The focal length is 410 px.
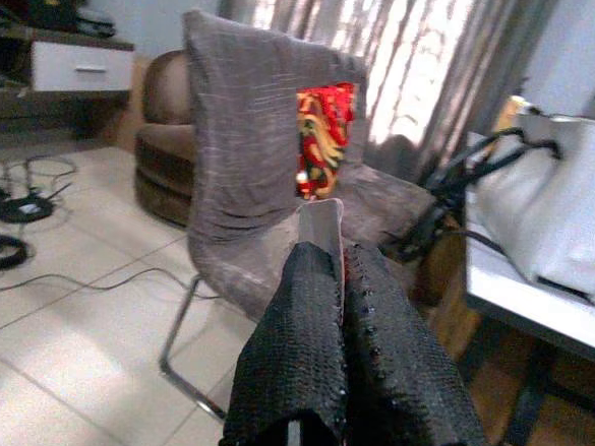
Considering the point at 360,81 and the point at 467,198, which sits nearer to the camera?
the point at 467,198

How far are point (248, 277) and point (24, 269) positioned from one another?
0.839m

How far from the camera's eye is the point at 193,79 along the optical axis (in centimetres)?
79.5

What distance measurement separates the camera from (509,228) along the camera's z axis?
52.5 cm

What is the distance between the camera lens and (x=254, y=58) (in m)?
0.906

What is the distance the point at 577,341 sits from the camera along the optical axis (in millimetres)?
379

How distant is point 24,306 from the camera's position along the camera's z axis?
114.6 centimetres

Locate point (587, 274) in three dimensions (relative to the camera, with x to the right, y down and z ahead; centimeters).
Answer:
(32.2, 5.8, 45.0)

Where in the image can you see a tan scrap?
[320,223]

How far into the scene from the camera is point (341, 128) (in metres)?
1.338

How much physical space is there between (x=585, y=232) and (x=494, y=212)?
0.486ft

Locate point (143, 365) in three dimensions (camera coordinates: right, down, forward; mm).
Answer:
(-403, 374, 1087)

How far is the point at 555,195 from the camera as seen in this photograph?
445 mm

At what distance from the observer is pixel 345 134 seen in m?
1.353

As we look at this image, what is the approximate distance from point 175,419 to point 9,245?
0.818 metres

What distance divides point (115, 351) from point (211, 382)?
0.268 m

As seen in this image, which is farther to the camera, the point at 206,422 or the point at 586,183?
the point at 206,422

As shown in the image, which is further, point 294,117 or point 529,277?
point 294,117
